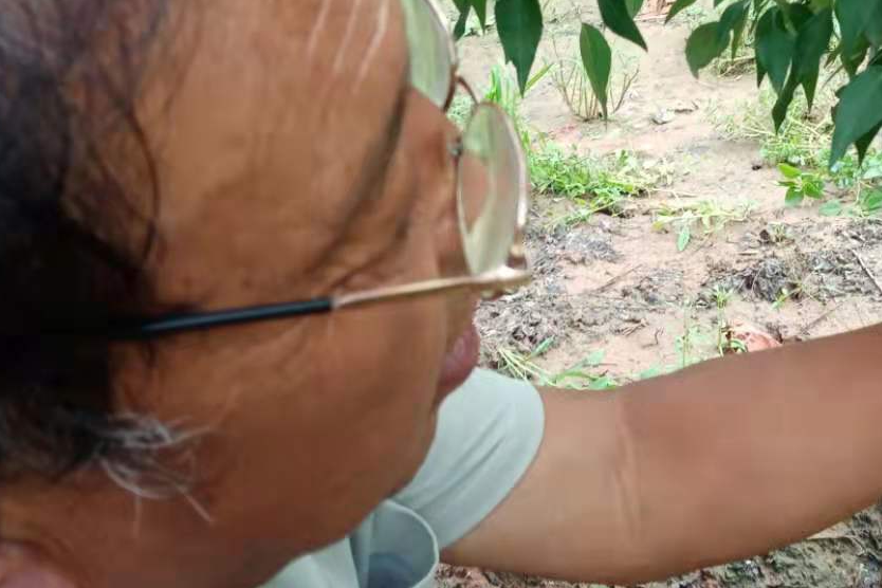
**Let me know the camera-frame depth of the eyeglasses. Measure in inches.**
approximately 21.8 inches

